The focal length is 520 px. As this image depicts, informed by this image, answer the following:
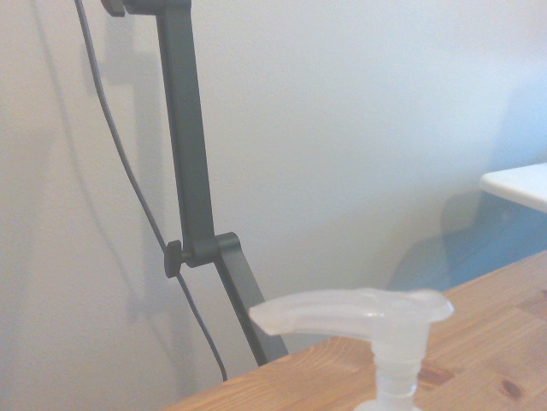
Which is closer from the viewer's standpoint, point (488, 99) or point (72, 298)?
point (72, 298)

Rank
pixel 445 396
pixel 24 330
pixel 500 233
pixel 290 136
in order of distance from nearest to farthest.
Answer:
1. pixel 445 396
2. pixel 24 330
3. pixel 290 136
4. pixel 500 233

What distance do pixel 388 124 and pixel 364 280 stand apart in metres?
0.301

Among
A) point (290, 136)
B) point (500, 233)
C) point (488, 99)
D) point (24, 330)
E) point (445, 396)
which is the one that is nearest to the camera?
point (445, 396)

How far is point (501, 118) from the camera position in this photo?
1.056 meters

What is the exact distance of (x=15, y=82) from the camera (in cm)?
50.4

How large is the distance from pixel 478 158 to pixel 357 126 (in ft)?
1.243

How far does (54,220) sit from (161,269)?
159 millimetres

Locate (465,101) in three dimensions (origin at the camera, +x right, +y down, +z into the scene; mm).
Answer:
(353, -191, 961)

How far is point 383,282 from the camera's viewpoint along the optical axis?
1.018m

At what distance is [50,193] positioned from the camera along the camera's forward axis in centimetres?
56.4

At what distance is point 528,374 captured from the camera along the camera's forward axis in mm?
422

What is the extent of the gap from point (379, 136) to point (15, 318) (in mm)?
585

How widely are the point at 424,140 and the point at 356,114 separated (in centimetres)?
19.2

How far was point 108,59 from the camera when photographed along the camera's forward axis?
0.548 meters

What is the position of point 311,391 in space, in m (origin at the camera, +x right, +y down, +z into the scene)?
(0.028, 0.136, 0.380)

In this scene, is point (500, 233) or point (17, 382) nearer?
point (17, 382)

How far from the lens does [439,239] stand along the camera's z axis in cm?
108.6

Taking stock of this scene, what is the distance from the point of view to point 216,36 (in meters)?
0.612

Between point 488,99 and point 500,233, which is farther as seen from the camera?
point 500,233

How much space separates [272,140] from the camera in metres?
0.720

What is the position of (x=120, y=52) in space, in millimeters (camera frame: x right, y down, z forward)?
(-162, -162, 553)

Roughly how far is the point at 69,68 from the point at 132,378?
427 mm
